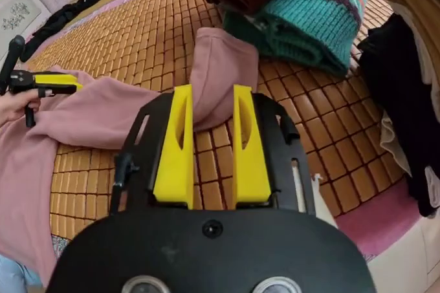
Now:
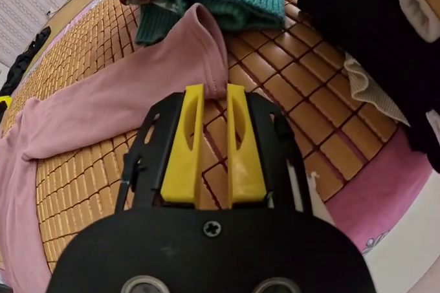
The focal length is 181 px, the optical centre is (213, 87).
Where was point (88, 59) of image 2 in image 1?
[154, 38]
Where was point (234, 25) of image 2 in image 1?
[310, 62]
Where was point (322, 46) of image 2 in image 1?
[368, 101]
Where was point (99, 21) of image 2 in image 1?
[168, 5]
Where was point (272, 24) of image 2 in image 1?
[338, 72]
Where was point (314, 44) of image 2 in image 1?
[362, 98]
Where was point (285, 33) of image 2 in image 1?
[344, 81]
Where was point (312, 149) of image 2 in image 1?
[345, 172]
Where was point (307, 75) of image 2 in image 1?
[353, 119]
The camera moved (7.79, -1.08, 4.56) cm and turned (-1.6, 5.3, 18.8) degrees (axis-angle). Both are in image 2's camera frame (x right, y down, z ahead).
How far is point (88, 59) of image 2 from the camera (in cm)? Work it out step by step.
Same point in image 1: (154, 38)
Lens distortion: too large to triangulate
Depth ≈ 38.5 cm
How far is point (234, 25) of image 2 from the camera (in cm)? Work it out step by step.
Same point in image 1: (310, 62)
Lens distortion: too large to triangulate
Depth ≈ 22.1 cm
